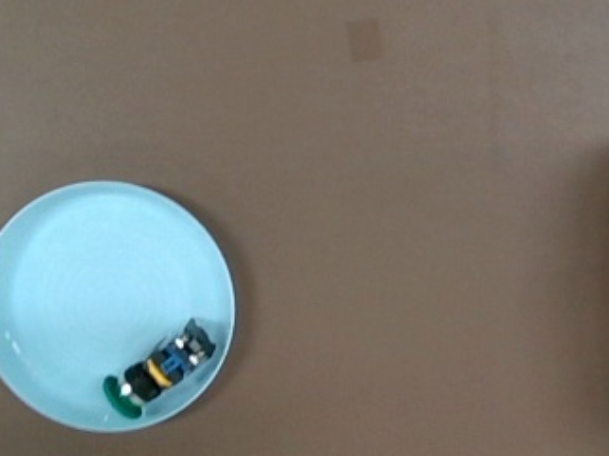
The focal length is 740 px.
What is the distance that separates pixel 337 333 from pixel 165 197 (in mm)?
163

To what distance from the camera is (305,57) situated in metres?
0.548

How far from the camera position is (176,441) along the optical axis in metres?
0.576

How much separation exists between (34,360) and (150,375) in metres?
0.099

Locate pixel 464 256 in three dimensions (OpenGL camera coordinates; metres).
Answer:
(0.123, -0.022, -0.553)

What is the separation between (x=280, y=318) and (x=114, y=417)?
0.144 metres

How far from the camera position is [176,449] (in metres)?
0.576

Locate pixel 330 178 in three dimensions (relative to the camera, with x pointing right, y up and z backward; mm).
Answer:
(20, 37, -554)

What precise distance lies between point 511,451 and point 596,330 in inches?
4.63

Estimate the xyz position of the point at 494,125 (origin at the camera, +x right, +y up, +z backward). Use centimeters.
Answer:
(14.4, 7.7, -54.5)

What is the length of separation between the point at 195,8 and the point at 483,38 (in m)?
0.212

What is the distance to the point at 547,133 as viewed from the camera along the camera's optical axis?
21.37 inches

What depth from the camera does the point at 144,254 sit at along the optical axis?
1.845 ft

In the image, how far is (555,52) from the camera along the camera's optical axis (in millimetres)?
538

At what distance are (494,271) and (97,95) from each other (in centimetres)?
32.4

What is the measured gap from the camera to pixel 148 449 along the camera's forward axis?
1.893 ft

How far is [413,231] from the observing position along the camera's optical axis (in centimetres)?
55.4

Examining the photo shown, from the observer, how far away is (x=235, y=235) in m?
0.561
